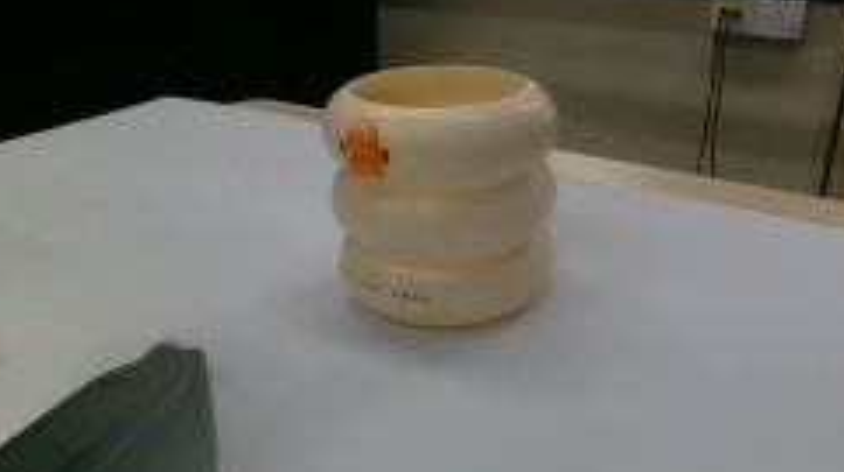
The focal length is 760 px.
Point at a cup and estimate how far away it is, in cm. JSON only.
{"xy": [439, 131], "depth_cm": 29.7}
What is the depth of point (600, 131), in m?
1.68
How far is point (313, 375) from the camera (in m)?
0.32
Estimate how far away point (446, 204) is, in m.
0.31
